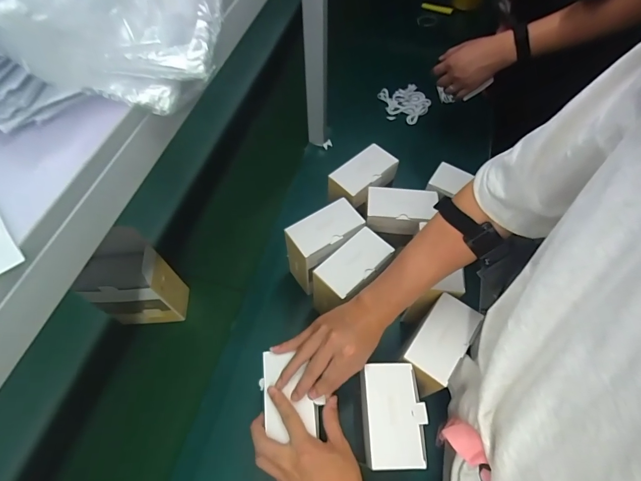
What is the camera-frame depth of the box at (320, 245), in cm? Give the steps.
Opposite edges: (347, 200), (290, 272)
True size across the view ≈ 16.5 cm
Apparent size = √((347 - 290)² + (272 - 200)²) = 92 px
Focal length ≈ 360 px
Depth = focal length · true size / apparent size = 360 · 16.5 / 92 = 64.6 cm
